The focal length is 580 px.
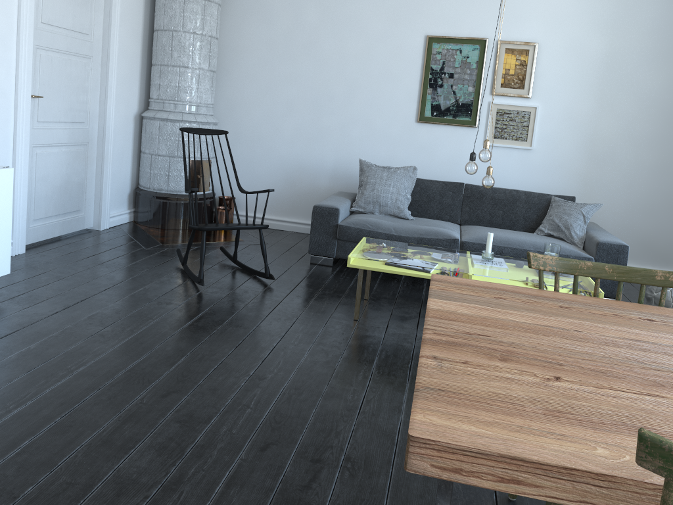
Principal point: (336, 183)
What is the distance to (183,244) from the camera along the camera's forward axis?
4895 millimetres

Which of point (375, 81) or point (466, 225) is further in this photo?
point (375, 81)

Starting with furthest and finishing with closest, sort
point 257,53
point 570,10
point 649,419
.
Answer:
point 257,53 > point 570,10 > point 649,419

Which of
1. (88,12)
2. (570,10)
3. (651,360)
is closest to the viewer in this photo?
(651,360)

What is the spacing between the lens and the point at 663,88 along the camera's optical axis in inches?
200

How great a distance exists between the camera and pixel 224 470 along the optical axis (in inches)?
75.3

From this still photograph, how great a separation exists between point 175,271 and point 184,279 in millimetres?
176

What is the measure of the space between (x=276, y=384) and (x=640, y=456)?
1.98 meters

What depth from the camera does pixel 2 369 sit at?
244 cm

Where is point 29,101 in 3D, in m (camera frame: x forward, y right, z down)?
(4.06, -2.15, -0.57)

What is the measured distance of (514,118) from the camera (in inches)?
210

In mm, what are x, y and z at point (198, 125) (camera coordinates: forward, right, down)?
(5394, -1283, -536)

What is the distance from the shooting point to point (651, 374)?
1239 millimetres

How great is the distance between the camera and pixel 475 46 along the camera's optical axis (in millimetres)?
5356

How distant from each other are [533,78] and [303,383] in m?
3.81

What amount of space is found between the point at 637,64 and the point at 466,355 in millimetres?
4750

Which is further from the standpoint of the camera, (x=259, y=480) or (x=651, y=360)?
(x=259, y=480)

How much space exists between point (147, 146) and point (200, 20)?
1272 millimetres

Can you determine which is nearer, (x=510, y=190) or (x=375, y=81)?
(x=510, y=190)

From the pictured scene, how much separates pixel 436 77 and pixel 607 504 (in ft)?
16.0

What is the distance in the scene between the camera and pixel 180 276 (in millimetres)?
3988

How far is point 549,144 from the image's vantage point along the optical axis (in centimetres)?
531

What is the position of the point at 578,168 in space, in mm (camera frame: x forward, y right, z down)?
(5278, 2209, -135)
